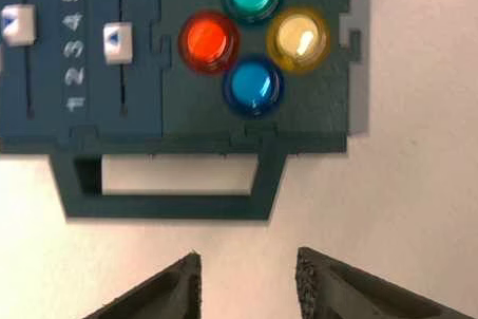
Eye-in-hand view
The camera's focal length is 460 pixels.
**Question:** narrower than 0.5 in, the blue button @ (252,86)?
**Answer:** No

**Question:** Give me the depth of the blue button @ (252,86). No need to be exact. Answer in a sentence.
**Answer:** The depth of the blue button @ (252,86) is 9 in.

